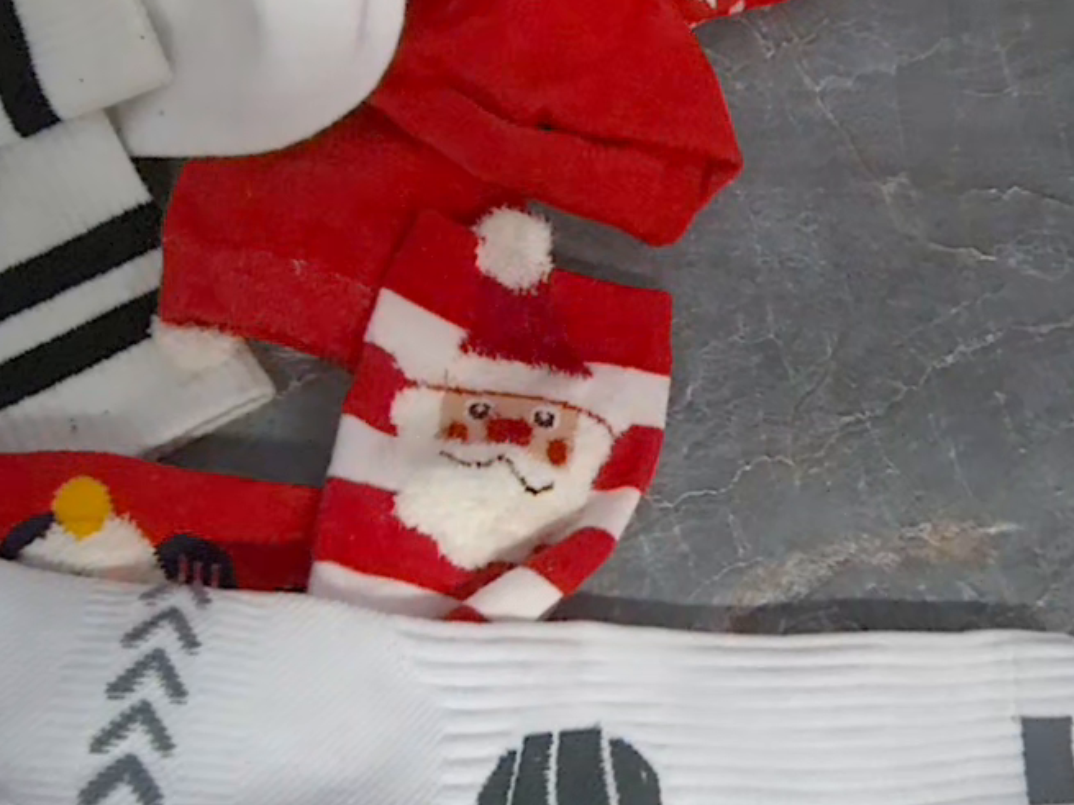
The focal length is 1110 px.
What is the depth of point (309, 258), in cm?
26.0
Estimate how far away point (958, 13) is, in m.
0.367
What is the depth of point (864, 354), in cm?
32.4
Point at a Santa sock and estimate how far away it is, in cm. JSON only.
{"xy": [515, 368], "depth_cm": 27.8}
